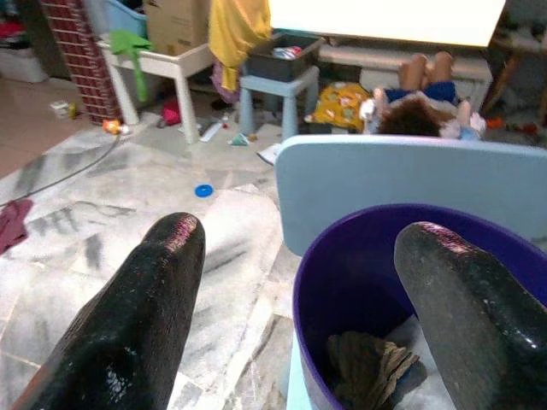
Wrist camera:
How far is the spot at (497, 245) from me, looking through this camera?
The camera is 38.7 centimeters from the spot at (497, 245).
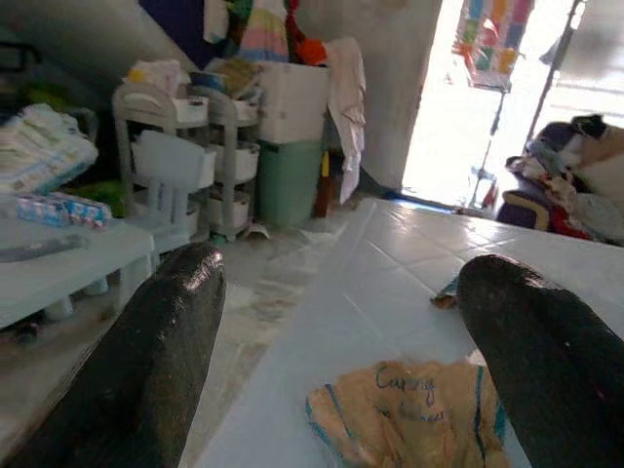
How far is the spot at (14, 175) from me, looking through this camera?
The camera is 124.7 centimeters from the spot at (14, 175).
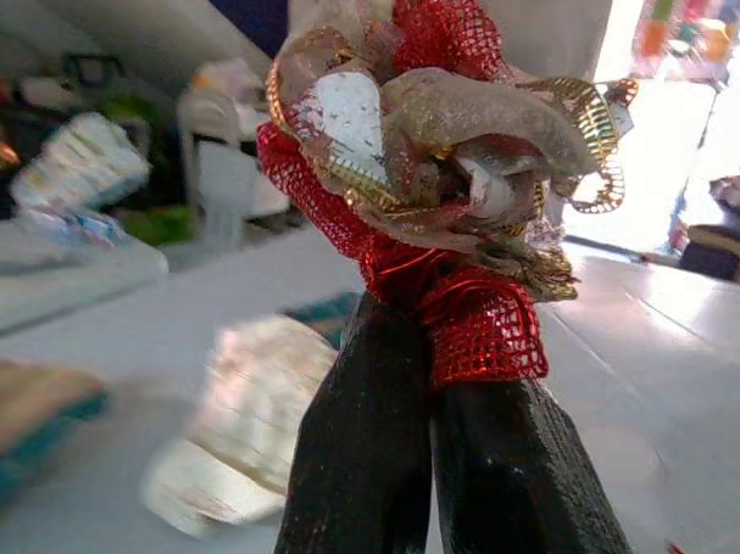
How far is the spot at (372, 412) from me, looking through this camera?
The camera is 6.1 centimeters from the spot at (372, 412).
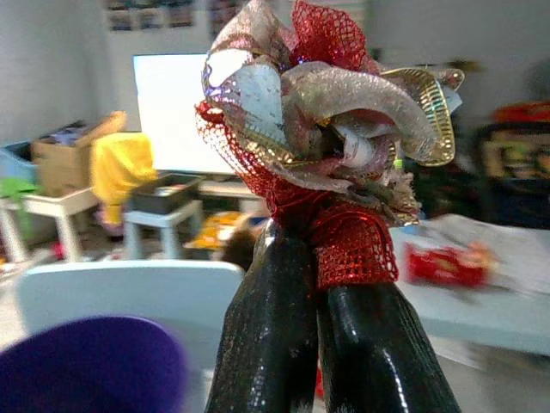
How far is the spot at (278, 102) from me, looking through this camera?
The camera is 7.2 centimeters from the spot at (278, 102).
